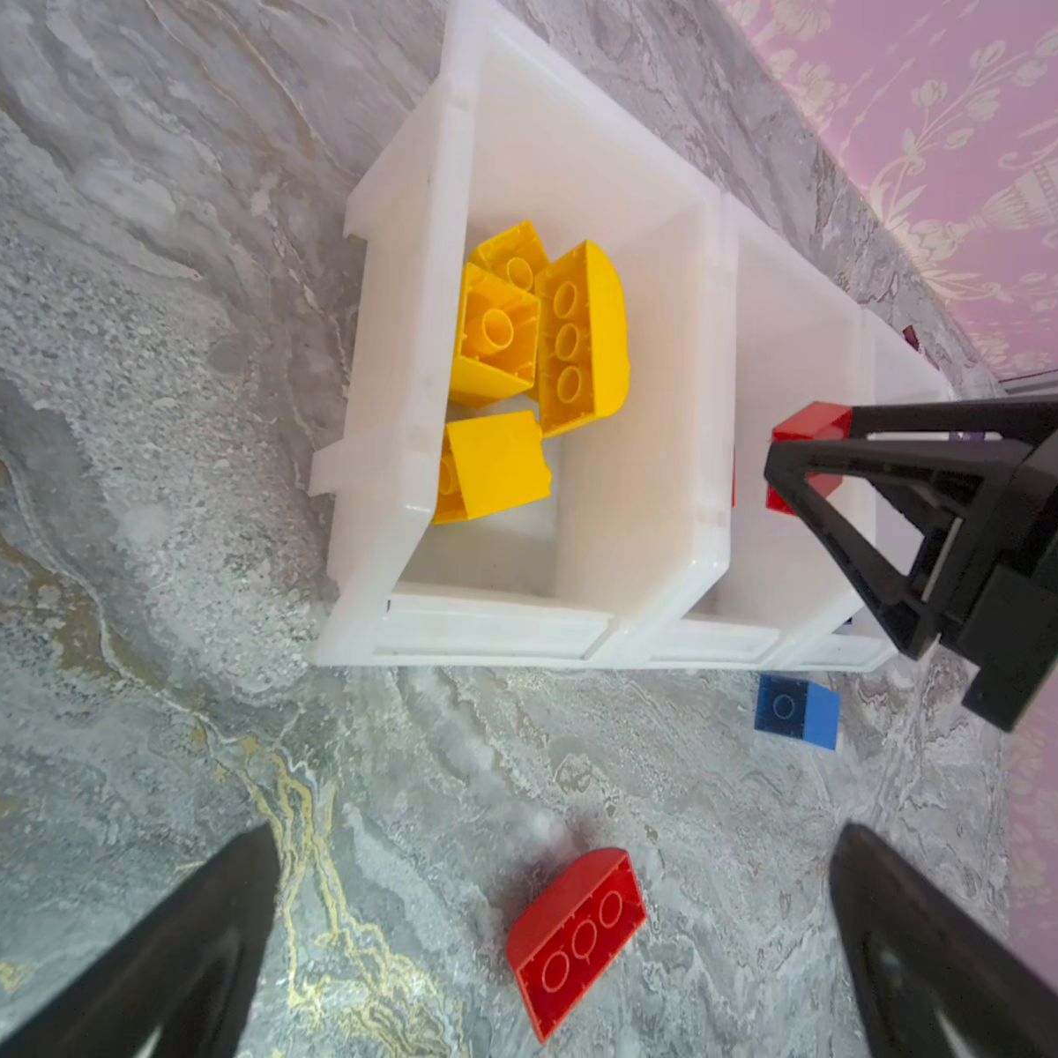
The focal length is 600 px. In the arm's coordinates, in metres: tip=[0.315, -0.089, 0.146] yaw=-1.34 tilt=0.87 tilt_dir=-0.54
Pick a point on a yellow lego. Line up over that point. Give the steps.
Yellow lego: pixel (493, 475)
Going straight down, the gripper lands at: (289, 723)
Error right in the image: about 0.055 m
Error up in the image: about 0.078 m
Image right, in the arm's axes = (cos(yaw), sin(yaw)) = (cos(-1.34), sin(-1.34)) = (0.229, -0.973)
Image up, in the arm's axes = (-sin(yaw), cos(yaw)) = (0.973, 0.229)
Move = error right * image right + error up * image up = 0.055 * (0.229, -0.973) + 0.078 * (0.973, 0.229) = (0.088, -0.036) m
Goal = tip + move = (0.315, -0.089) + (0.088, -0.036) = (0.403, -0.125) m
Length of the move = sqrt(0.088^2 + (-0.036)^2) = 0.095 m
Lined up already (within 0.02 m)? 0.095 >= 0.02, so no
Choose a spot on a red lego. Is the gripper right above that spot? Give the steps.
Red lego: pixel (575, 927)
Going straight down, the gripper lands at: (289, 723)
Error right in the image: about 0.106 m
Error up in the image: about -0.086 m
Image right, in the arm's axes = (cos(yaw), sin(yaw)) = (cos(-1.34), sin(-1.34)) = (0.229, -0.973)
Image up, in the arm's axes = (-sin(yaw), cos(yaw)) = (0.973, 0.229)
Move = error right * image right + error up * image up = 0.106 * (0.229, -0.973) + (-0.086) * (0.973, 0.229) = (-0.059, -0.123) m
Goal = tip + move = (0.315, -0.089) + (-0.059, -0.123) = (0.256, -0.212) m
Length of the move = sqrt((-0.059)^2 + (-0.123)^2) = 0.136 m
Lined up (within 0.02 m)? 0.136 >= 0.02, so no
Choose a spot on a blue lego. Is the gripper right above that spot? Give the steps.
Blue lego: pixel (799, 711)
Going straight down, the gripper lands at: (289, 723)
Error right in the image: about 0.274 m
Error up in the image: about -0.025 m (as if seen from straight overhead; perspective puts the point's pixel above the landing spot)
Image right, in the arm's axes = (cos(yaw), sin(yaw)) = (cos(-1.34), sin(-1.34)) = (0.229, -0.973)
Image up, in the arm's axes = (-sin(yaw), cos(yaw)) = (0.973, 0.229)
Move = error right * image right + error up * image up = 0.274 * (0.229, -0.973) + (-0.025) * (0.973, 0.229) = (0.038, -0.272) m
Goal = tip + move = (0.315, -0.089) + (0.038, -0.272) = (0.353, -0.361) m
Length of the move = sqrt(0.038^2 + (-0.272)^2) = 0.275 m
Lined up (within 0.02 m)? 0.275 >= 0.02, so no
